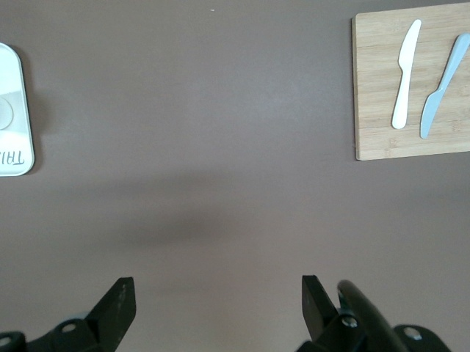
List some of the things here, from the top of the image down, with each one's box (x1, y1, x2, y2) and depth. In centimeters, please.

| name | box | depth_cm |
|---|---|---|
| wooden cutting board | [352, 3, 470, 160] | 45.8 |
| white plastic knife | [391, 19, 422, 129] | 46.0 |
| light blue plastic knife | [420, 33, 470, 139] | 45.1 |

